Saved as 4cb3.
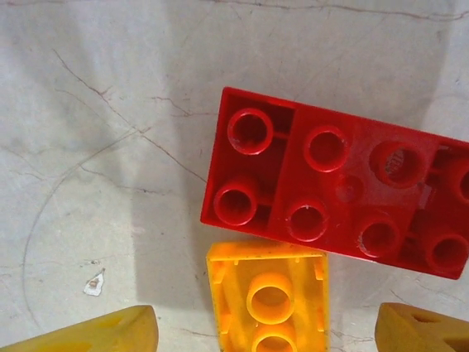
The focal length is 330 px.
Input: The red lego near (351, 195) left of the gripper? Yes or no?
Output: no
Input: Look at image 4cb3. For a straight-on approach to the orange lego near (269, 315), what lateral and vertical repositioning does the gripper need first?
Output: right: 0.1 centimetres, up: 0.3 centimetres
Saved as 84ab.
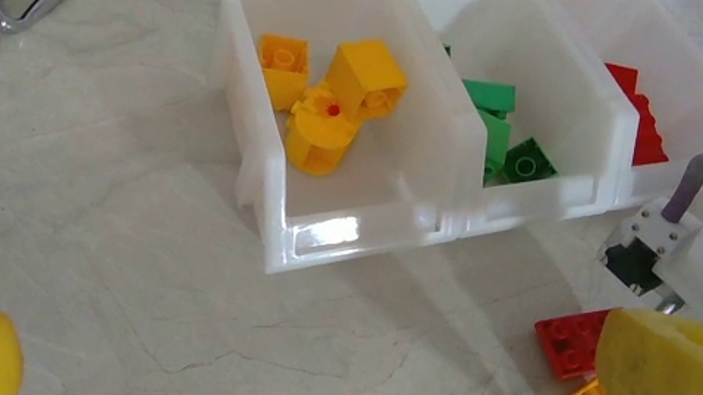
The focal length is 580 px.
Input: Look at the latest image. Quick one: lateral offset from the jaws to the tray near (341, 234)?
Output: right: 2.0 centimetres
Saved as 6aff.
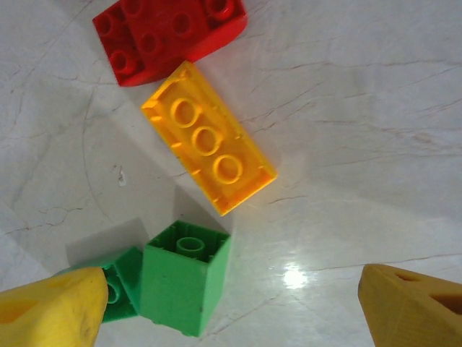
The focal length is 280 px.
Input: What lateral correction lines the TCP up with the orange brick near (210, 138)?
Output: left: 1.0 centimetres
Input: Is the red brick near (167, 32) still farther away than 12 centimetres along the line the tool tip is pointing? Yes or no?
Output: no
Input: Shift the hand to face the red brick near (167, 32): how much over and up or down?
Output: left: 2.6 centimetres, up: 7.3 centimetres
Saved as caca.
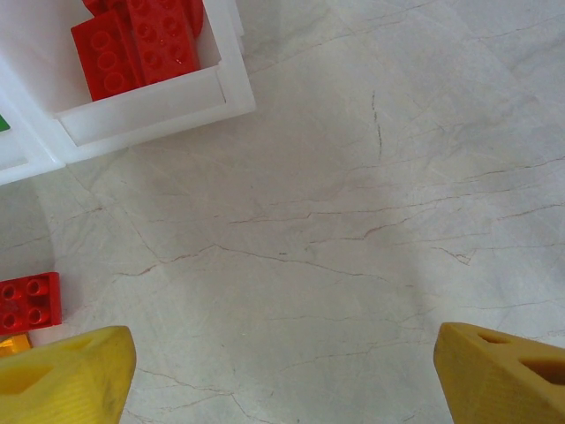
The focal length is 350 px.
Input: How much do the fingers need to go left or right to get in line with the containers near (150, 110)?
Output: left: 7.3 centimetres
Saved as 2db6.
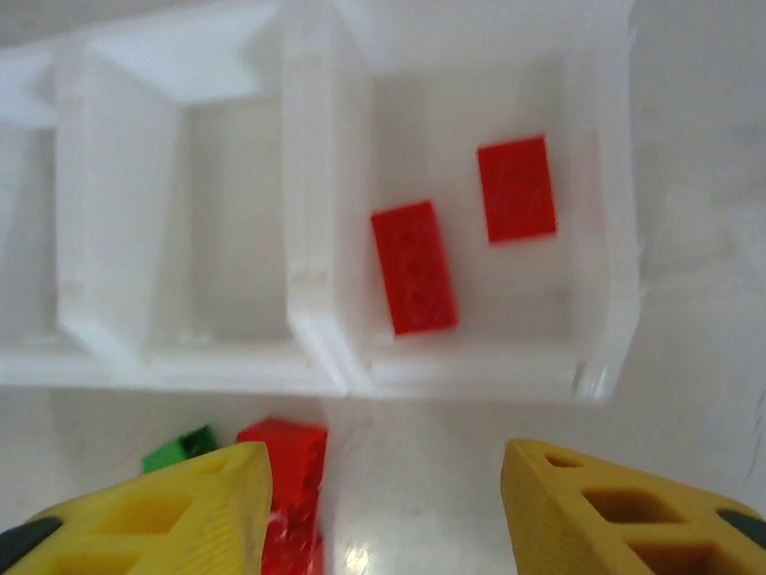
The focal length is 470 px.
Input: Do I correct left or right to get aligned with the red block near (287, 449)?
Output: left
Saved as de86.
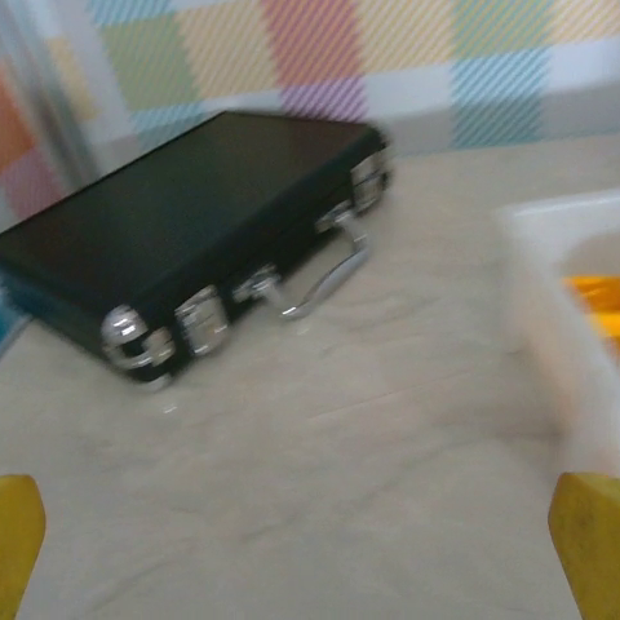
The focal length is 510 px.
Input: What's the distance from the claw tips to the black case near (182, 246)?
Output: 26.2 centimetres
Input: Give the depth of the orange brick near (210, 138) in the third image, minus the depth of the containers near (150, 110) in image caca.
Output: -6.1 centimetres
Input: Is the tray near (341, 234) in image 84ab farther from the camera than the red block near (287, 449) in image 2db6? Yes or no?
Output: yes
